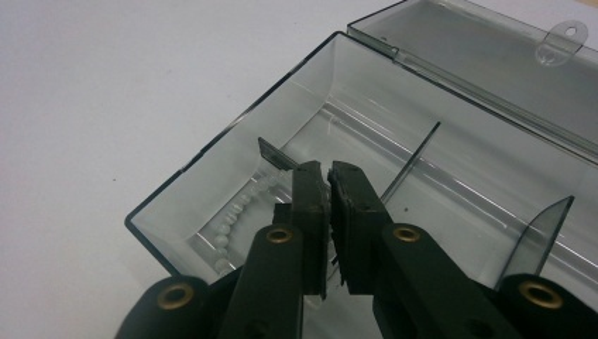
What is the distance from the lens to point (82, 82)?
0.647 ft

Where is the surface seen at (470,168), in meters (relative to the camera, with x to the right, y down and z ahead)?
(0.087, 0.000, 0.155)

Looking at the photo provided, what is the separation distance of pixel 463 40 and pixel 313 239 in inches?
7.58

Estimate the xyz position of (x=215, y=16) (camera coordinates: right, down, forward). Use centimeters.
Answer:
(-6.1, -11.2, 22.4)

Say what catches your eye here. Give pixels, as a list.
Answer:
- clear box (213,150)

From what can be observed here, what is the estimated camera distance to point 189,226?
0.136 meters

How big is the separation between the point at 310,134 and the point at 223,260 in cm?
7.9

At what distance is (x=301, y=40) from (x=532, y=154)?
0.150m

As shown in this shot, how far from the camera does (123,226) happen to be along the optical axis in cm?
14.9

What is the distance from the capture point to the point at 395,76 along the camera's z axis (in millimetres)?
145

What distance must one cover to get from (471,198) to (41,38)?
0.299 metres

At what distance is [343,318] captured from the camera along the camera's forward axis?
12.6 centimetres

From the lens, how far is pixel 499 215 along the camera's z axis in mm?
144

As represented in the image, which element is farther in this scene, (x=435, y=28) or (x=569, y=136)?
(x=435, y=28)

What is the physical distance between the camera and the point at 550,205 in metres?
0.131

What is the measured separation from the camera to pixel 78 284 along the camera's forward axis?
0.137m

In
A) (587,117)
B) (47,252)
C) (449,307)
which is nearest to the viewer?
(449,307)

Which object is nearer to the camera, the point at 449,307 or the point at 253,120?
the point at 449,307
